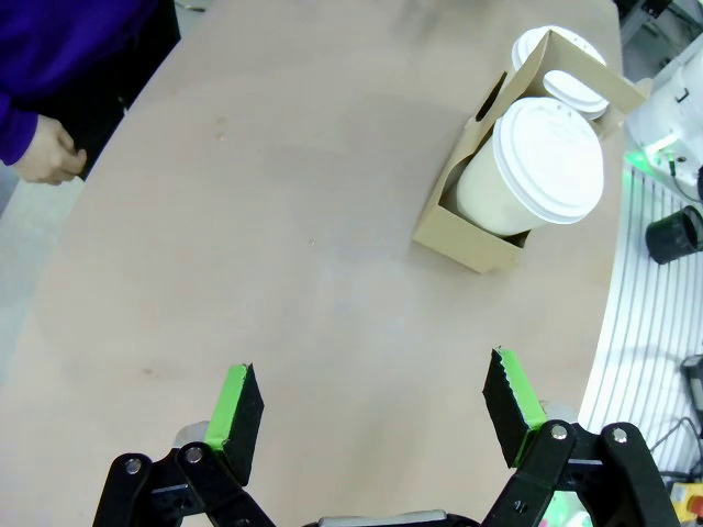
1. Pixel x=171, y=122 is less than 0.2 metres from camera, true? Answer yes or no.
no
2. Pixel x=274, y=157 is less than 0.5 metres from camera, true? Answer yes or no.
yes
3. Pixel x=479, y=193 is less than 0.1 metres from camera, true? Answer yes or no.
no
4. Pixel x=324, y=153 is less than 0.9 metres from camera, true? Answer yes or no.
yes
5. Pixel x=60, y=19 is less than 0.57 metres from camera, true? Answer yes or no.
yes
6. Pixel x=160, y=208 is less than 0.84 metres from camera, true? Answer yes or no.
yes
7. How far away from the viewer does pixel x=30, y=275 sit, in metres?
About 1.150 metres.
